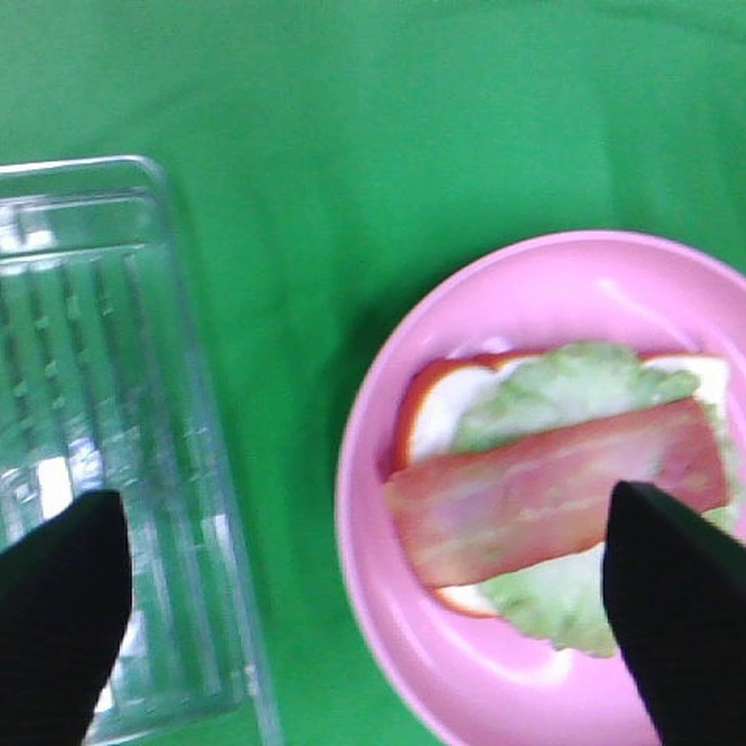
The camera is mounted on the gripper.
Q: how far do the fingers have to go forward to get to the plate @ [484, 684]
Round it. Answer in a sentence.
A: Along where the gripper points, the separation between its tips and the plate @ [484, 684] is 12 cm.
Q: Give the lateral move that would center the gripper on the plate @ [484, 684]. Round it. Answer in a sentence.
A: Laterally, the plate @ [484, 684] lies away from the gripper tips by 5 cm to the right.
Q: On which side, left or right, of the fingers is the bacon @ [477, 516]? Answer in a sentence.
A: With respect to the fingers, the bacon @ [477, 516] is located on the right.
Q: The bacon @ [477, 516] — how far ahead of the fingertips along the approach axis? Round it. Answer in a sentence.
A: The forward distance from the fingertips along the approach axis to the bacon @ [477, 516] is 12 cm.
